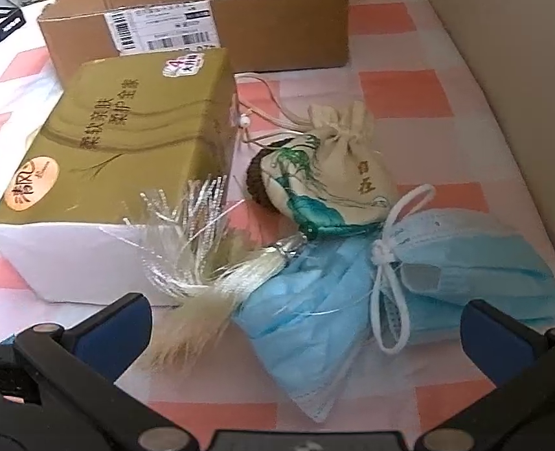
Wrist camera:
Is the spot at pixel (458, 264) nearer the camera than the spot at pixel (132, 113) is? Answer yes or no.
Yes.
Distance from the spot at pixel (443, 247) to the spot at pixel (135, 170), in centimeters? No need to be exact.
Roughly 13 centimetres.
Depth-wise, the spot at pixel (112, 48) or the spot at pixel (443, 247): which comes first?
The spot at pixel (443, 247).
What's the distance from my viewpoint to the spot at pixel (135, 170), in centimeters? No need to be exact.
Roughly 19 centimetres.
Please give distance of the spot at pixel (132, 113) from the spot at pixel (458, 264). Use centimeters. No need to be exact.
Roughly 16 centimetres.
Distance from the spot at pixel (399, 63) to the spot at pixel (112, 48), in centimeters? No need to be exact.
Roughly 21 centimetres.
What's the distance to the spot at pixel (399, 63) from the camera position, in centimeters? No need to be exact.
Roughly 33 centimetres.
